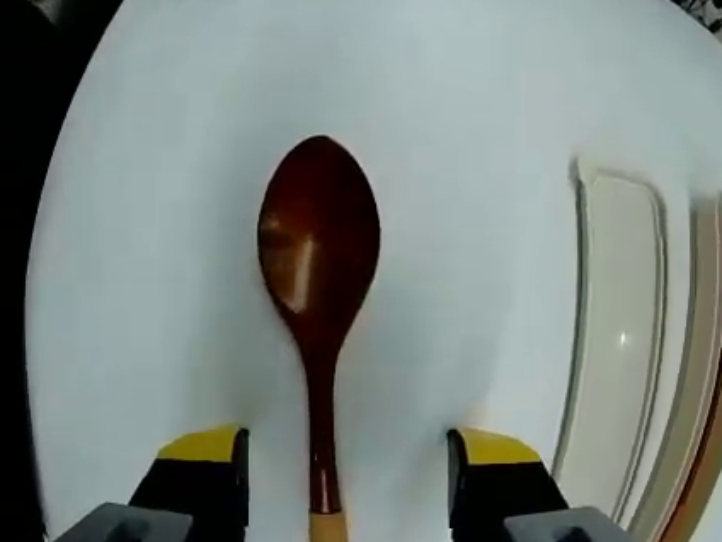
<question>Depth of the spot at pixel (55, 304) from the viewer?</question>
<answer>Close to 11.9 cm.</answer>
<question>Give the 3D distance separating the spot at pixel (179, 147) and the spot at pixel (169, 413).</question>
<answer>I get 10.6 cm.</answer>
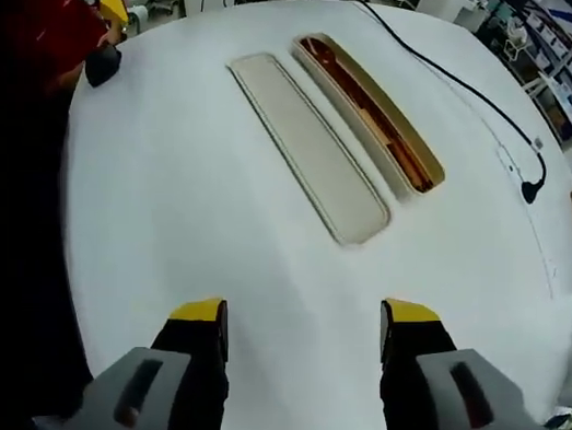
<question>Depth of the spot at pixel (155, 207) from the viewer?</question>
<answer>Close to 17.1 cm.</answer>
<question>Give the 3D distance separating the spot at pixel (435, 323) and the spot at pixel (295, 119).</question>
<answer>I get 19.8 cm.</answer>
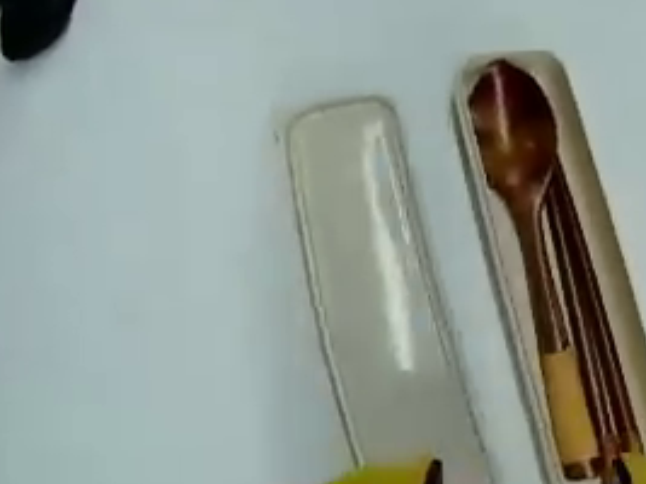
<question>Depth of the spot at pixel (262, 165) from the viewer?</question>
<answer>Close to 23.6 cm.</answer>
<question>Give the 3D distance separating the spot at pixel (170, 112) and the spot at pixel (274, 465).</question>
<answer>I get 17.3 cm.</answer>
